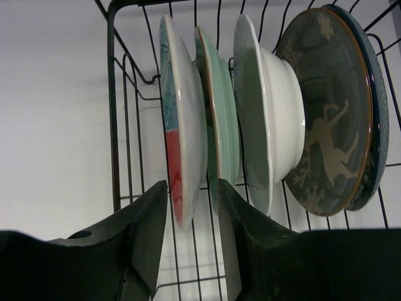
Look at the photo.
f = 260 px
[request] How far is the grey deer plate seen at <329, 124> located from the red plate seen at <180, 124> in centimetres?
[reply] 16.4
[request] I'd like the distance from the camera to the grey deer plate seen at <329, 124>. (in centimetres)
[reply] 25.2
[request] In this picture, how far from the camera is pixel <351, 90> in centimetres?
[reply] 19.8
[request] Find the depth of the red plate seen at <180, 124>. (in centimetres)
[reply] 16.8
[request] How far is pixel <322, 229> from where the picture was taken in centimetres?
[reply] 36.4
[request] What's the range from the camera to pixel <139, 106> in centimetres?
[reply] 38.2
